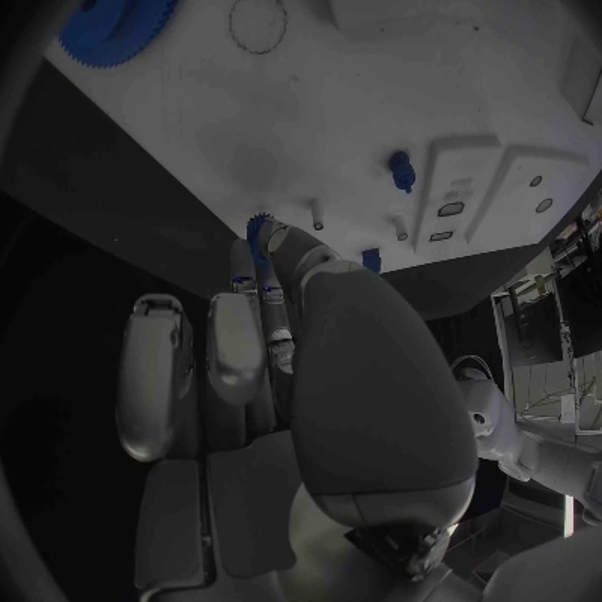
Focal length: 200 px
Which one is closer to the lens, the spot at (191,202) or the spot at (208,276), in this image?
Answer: The spot at (191,202)
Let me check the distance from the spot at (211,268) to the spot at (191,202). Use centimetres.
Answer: 9.9 centimeters
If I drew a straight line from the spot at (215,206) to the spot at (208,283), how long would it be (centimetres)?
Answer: 13.9 centimeters
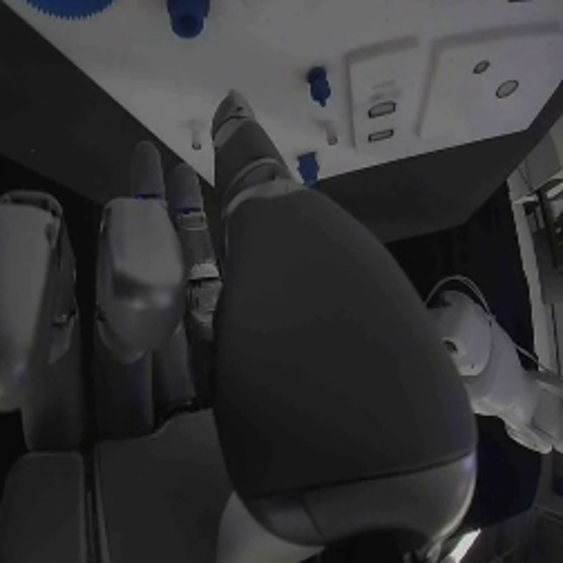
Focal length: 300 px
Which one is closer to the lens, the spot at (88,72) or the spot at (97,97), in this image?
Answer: The spot at (88,72)
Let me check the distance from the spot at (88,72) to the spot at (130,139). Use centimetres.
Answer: 7.7 centimeters
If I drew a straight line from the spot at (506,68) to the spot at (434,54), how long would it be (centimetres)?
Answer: 7.2 centimeters
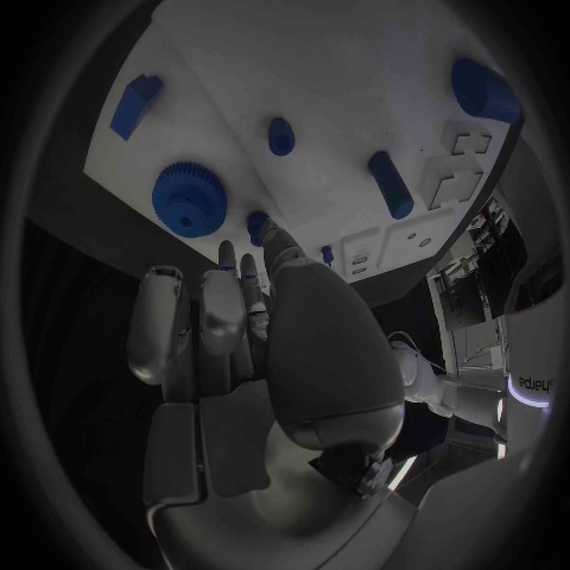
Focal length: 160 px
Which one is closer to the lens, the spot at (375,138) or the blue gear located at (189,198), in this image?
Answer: The spot at (375,138)
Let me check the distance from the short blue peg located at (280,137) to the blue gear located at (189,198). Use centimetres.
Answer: 7.2 centimeters
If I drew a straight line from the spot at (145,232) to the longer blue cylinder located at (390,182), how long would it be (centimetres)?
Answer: 22.3 centimeters
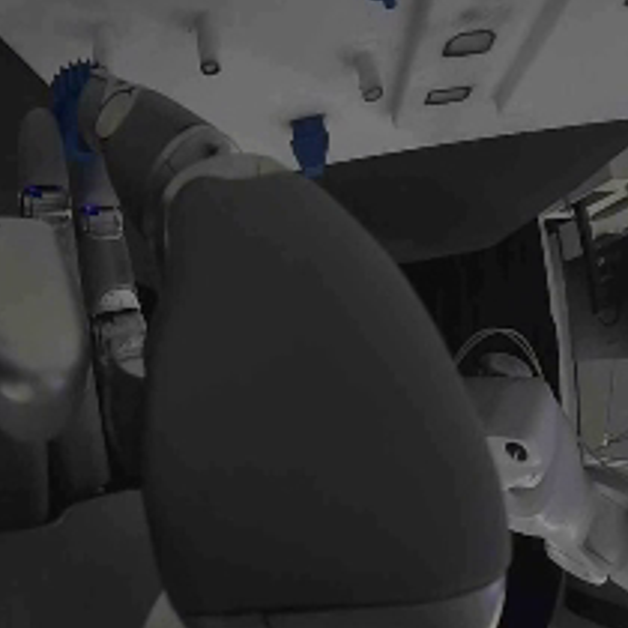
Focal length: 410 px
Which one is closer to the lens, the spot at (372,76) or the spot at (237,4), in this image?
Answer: The spot at (237,4)
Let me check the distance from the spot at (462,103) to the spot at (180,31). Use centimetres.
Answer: 15.3 centimeters
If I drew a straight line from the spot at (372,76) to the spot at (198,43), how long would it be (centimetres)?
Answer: 7.9 centimeters
